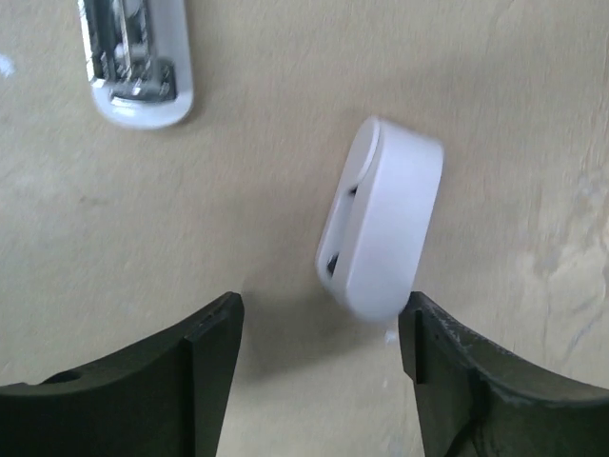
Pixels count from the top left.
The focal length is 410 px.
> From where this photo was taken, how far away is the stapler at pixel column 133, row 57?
Roughly 0.117 m from the viewpoint.
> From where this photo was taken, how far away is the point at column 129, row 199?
Roughly 0.149 m from the viewpoint.
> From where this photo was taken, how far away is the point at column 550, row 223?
Roughly 0.173 m from the viewpoint.
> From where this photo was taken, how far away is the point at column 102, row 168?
Roughly 0.146 m from the viewpoint.
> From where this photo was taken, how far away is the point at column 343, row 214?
Roughly 0.157 m from the viewpoint.
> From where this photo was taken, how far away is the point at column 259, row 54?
Roughly 0.146 m from the viewpoint.
